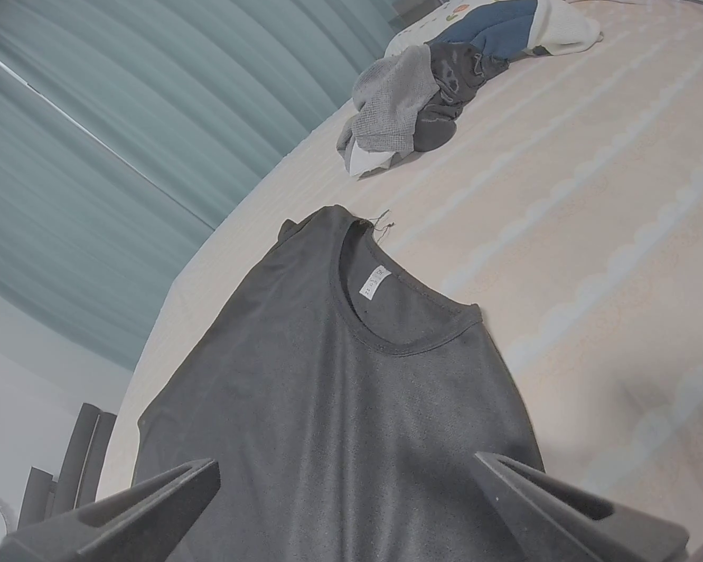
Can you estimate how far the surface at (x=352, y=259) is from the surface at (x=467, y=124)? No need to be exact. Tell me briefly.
Just about 251 mm.

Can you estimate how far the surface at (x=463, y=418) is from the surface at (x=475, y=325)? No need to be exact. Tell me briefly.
Just about 57 mm.

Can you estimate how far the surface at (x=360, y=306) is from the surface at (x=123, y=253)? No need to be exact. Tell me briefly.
Just about 1915 mm.

